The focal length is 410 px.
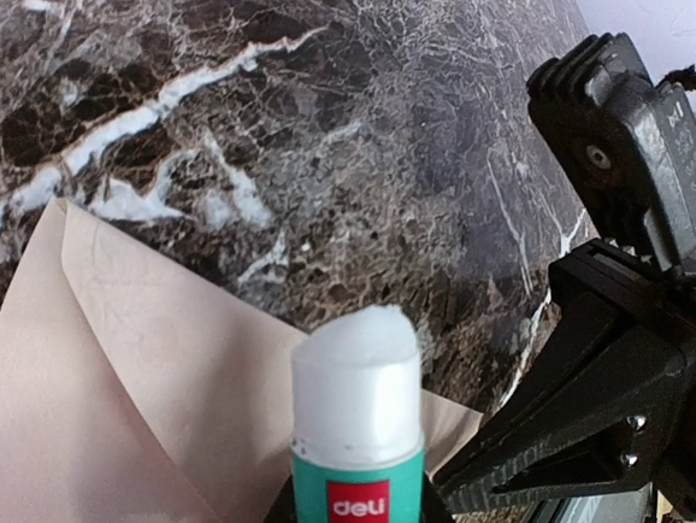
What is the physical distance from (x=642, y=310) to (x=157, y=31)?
15.5cm

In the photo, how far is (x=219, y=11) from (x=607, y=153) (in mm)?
104

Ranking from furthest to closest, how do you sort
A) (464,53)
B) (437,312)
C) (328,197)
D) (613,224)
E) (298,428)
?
(464,53)
(437,312)
(328,197)
(613,224)
(298,428)

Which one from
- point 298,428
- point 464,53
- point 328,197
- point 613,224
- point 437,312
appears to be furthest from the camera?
point 464,53

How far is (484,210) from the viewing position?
171 mm

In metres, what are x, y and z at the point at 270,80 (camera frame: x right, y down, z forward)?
(-0.021, -0.050, 0.106)

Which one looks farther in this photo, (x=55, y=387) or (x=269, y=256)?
(x=269, y=256)

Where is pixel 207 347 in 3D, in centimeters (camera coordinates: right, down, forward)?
(-3.1, 1.9, 8.7)

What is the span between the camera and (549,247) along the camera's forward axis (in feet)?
0.720

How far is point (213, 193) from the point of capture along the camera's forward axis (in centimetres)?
9.2

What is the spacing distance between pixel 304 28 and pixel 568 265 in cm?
12.1

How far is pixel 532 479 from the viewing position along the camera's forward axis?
112 millimetres

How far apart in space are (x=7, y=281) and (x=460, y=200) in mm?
150

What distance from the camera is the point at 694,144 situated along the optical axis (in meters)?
0.065

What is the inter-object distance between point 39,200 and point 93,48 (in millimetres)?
38

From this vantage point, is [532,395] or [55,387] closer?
[55,387]

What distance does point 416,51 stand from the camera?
0.505 ft

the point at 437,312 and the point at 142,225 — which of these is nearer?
the point at 142,225

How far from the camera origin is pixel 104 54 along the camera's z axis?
0.249 feet

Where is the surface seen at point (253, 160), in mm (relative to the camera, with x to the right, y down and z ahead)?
(-24, -25, 100)

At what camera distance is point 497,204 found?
0.181 meters

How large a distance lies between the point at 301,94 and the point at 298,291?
0.184ft

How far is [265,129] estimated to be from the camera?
10.4 cm
